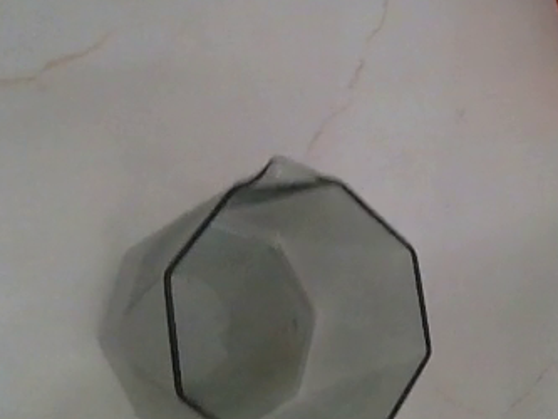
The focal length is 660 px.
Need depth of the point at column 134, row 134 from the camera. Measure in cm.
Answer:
27.5
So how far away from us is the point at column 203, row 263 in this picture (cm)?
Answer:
27.5
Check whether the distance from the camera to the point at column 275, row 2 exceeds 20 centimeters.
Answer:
yes
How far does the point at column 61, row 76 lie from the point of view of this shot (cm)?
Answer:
26.8
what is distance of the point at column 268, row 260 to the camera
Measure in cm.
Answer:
28.6
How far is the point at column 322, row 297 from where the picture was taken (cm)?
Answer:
28.8
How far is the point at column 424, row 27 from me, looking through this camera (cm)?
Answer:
34.3
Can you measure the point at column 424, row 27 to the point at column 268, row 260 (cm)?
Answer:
15.1
